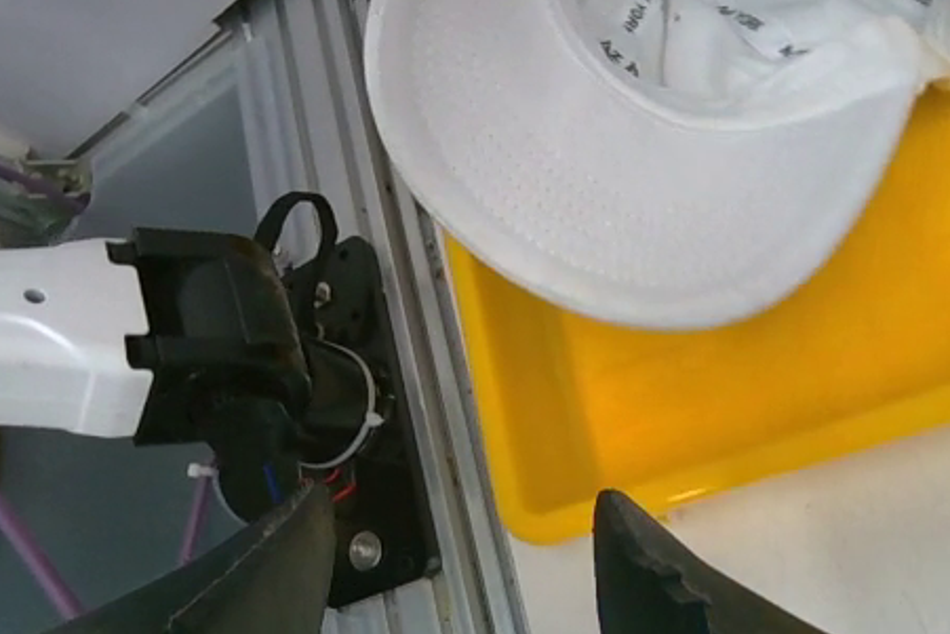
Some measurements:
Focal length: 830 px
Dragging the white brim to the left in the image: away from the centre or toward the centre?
Toward the centre
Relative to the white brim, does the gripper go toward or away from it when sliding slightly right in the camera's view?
Toward
